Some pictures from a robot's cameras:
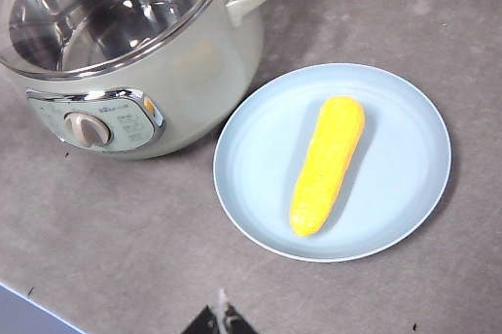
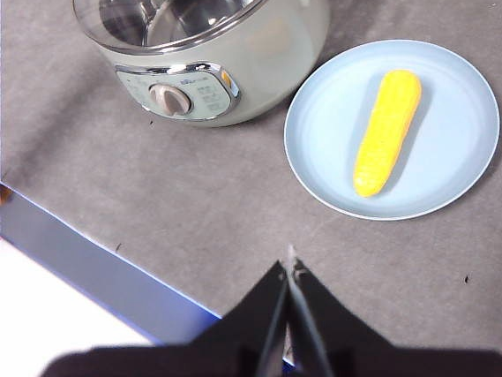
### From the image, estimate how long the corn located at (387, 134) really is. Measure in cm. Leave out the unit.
12.9

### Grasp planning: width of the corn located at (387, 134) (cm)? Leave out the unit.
3.5

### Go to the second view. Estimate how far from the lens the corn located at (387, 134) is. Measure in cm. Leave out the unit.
36.3

